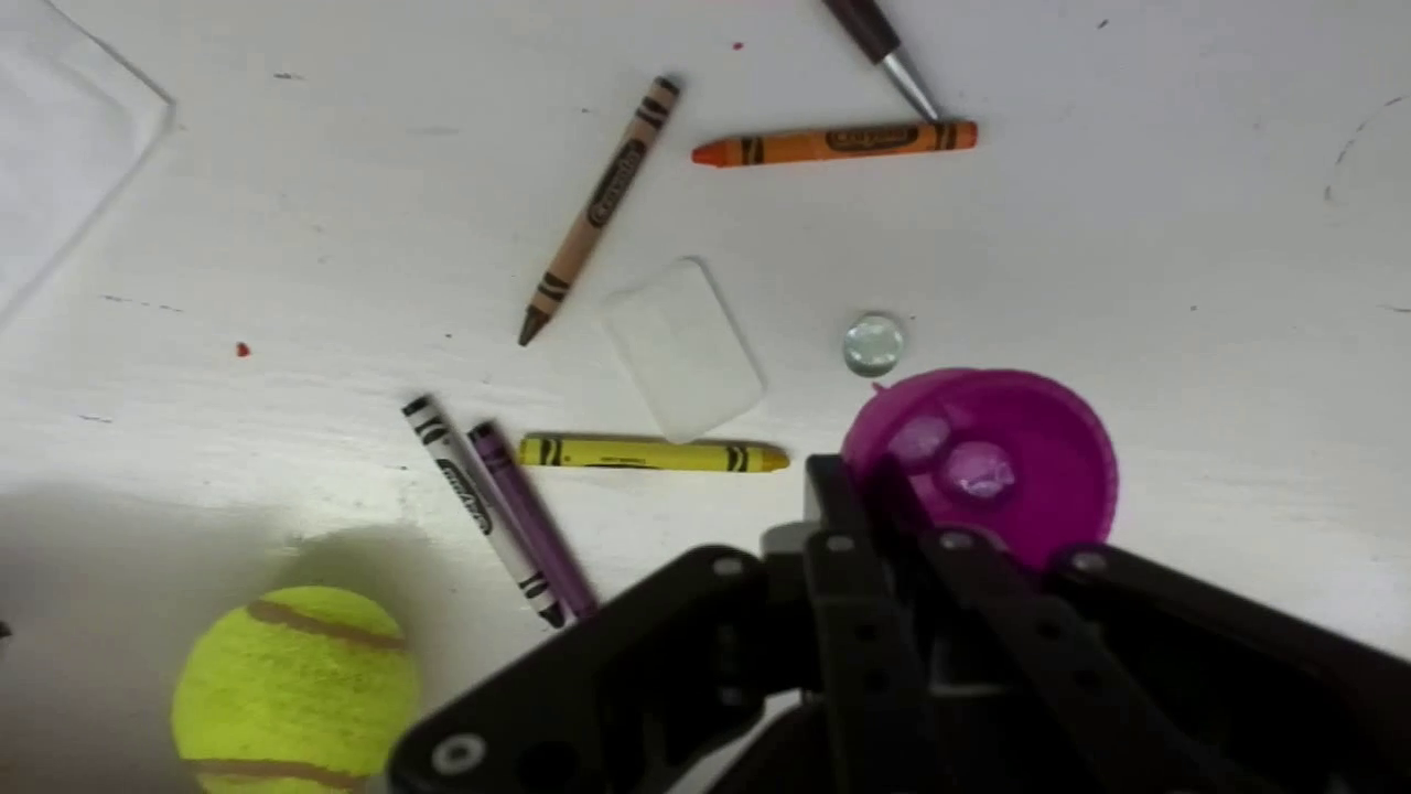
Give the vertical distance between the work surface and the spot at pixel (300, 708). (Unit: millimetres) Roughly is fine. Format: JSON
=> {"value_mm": 60}
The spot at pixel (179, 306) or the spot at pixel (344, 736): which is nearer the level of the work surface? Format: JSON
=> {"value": "spot at pixel (179, 306)"}
